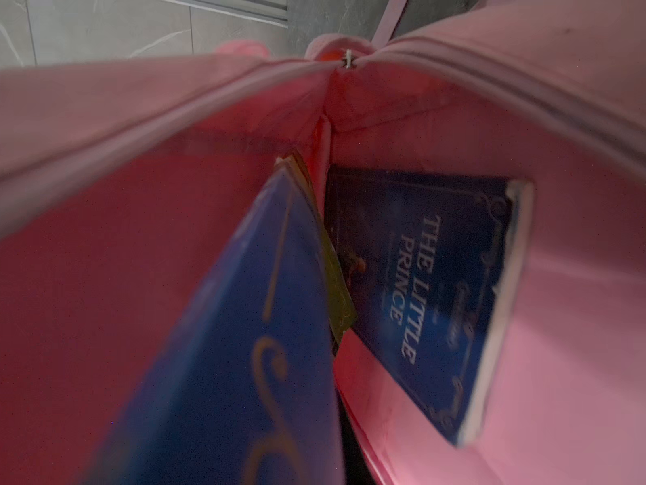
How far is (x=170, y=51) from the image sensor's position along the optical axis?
0.518m

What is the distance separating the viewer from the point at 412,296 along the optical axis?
0.507ft

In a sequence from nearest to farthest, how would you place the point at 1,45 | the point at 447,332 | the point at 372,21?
the point at 447,332
the point at 372,21
the point at 1,45

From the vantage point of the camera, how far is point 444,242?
13.2 centimetres

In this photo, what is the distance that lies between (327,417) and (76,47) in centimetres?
69.5

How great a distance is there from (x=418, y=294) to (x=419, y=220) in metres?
0.037

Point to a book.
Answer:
(230, 357)

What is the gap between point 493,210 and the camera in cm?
10.7

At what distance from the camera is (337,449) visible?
0.063 metres

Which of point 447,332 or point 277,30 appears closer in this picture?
point 447,332

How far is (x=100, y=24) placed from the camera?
46.7 centimetres

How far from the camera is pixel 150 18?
1.619 ft

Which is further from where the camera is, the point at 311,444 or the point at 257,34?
the point at 257,34

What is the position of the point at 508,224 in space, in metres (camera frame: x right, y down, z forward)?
(0.068, -0.006, 0.103)

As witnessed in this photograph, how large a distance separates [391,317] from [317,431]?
0.117 metres

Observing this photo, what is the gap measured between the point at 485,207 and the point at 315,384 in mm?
90

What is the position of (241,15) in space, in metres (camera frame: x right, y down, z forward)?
(-0.167, -0.434, 0.546)

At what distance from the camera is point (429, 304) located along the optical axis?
0.145 metres
